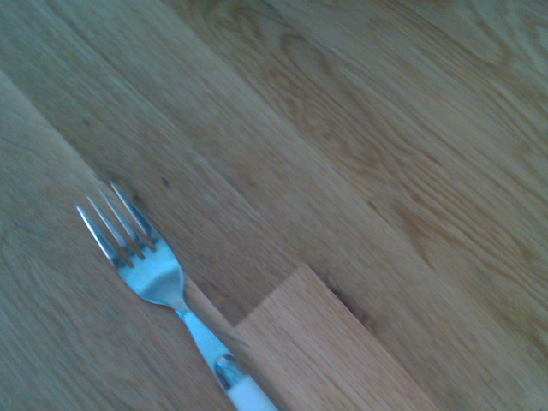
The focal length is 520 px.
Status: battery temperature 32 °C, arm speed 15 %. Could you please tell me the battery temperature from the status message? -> The battery temperature is 32 °C.
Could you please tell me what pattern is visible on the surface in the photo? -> Wood grain
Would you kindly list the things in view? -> There is a metal fork with a pale handle on a wooden surface.
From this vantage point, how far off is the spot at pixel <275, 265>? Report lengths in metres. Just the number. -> 0.274
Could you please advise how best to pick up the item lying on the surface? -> Grip it by the handle and keep clear of the pointed tines.
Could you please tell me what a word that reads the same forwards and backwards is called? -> A palindrome
